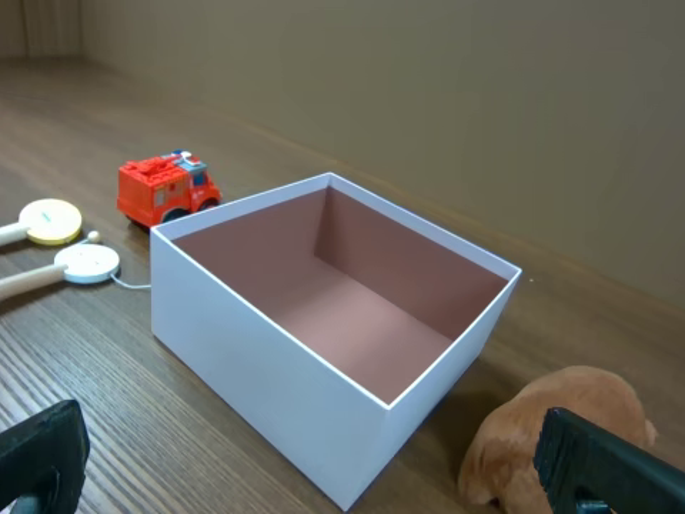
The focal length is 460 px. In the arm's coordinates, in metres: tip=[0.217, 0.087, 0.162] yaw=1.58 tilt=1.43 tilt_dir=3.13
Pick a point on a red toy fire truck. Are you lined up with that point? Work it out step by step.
Red toy fire truck: pixel (169, 190)
Spot straight below the gripper: below the image
Offset right in the image ≈ -0.121 m
Offset up in the image ≈ 0.327 m
Image right, in the arm's axes = (cos(yaw), sin(yaw)) = (cos(1.58), sin(1.58)) = (-0.009, 1.000)
Image up, in the arm's axes = (-sin(yaw), cos(yaw)) = (-1.000, -0.009)
Move = offset right × image right + offset up × image up = -0.121 × (-0.009, 1.000) + 0.327 × (-1.000, -0.009) = (-0.326, -0.124) m
New position = tip + move = (0.217, 0.087) + (-0.326, -0.124) = (-0.109, -0.037) m
Length of the move = √((-0.326)² + (-0.124)²) = 0.349 m
Lined up (within 0.02 m)? 0.349 ≥ 0.02, so no
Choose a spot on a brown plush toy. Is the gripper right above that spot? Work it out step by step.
Brown plush toy: pixel (498, 476)
Spot straight below the gripper: below the image
Offset right in the image ≈ 0.133 m
Offset up in the image ≈ 0.095 m
Image right, in the arm's axes = (cos(yaw), sin(yaw)) = (cos(1.58), sin(1.58)) = (-0.009, 1.000)
Image up, in the arm's axes = (-sin(yaw), cos(yaw)) = (-1.000, -0.009)
Move = offset right × image right + offset up × image up = 0.133 × (-0.009, 1.000) + 0.095 × (-1.000, -0.009) = (-0.096, 0.132) m
New position = tip + move = (0.217, 0.087) + (-0.096, 0.132) = (0.121, 0.219) m
Length of the move = √((-0.096)² + 0.132²) = 0.163 m
Lined up (within 0.02 m)? 0.163 ≥ 0.02, so no
